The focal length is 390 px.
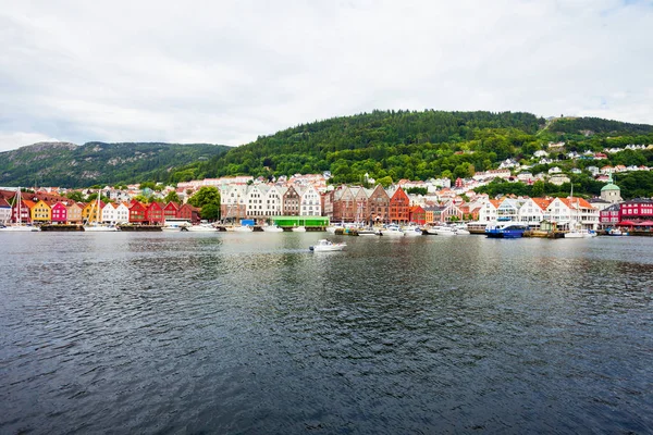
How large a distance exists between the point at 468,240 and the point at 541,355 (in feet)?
183

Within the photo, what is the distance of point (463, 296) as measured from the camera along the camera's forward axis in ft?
67.9

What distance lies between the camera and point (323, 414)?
876 cm

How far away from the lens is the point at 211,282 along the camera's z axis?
2411 centimetres

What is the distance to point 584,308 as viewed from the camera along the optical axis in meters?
18.5

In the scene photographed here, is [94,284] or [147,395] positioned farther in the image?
[94,284]

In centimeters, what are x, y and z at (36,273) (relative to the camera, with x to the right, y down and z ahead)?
(-1977, 382, 2636)

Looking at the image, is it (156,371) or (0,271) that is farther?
(0,271)

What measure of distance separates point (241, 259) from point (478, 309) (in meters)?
23.4

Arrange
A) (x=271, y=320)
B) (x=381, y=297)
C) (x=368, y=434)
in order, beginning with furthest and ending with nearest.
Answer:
1. (x=381, y=297)
2. (x=271, y=320)
3. (x=368, y=434)

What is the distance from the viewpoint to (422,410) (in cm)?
902

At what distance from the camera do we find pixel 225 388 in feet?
32.4

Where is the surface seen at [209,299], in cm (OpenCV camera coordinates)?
(-587, 412, 1941)

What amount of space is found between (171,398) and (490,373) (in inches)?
339

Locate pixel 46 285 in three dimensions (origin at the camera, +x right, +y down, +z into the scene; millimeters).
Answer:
(-16066, 3899, 22172)

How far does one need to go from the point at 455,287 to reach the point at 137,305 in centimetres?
1725

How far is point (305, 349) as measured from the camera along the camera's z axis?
41.8 feet

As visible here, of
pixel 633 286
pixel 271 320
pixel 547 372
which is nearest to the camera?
pixel 547 372

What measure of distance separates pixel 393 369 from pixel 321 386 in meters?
2.37

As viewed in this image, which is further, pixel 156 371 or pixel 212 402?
pixel 156 371

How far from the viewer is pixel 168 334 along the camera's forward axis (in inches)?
549

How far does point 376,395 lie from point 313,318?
6853 mm

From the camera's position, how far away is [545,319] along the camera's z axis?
54.2 feet
